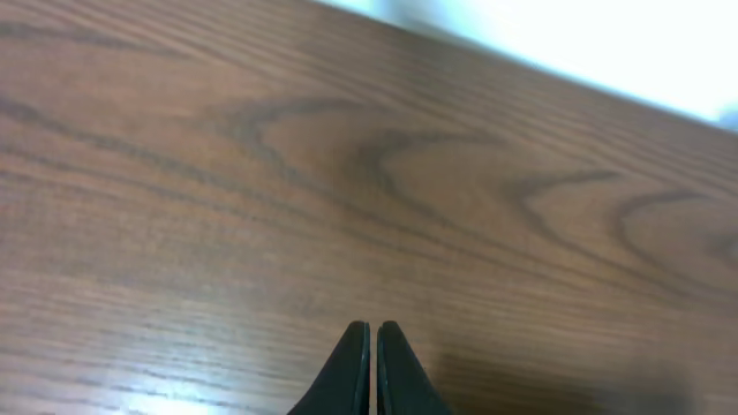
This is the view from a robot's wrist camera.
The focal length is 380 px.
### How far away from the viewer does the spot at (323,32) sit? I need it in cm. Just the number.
26.0

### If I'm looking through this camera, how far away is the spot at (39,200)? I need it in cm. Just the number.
21.1

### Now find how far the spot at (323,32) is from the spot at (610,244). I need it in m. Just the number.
0.269

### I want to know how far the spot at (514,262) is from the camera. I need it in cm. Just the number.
27.0

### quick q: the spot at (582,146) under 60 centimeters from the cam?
Yes.

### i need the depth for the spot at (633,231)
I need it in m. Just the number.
0.296

